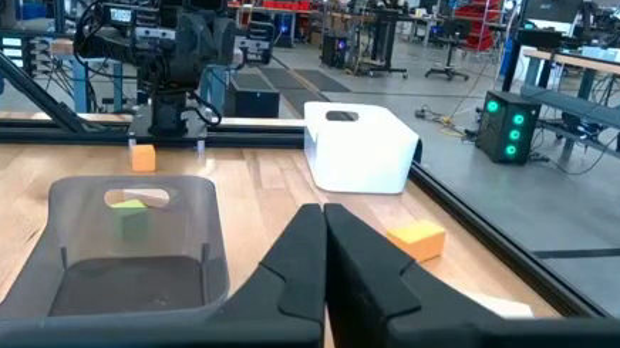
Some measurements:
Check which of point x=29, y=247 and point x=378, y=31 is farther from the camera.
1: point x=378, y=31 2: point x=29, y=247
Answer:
1
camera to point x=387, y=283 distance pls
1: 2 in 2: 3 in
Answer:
2
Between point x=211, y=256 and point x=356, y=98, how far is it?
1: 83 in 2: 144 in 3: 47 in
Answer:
2
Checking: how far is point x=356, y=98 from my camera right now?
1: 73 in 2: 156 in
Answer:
2
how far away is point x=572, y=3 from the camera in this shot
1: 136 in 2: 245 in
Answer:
1
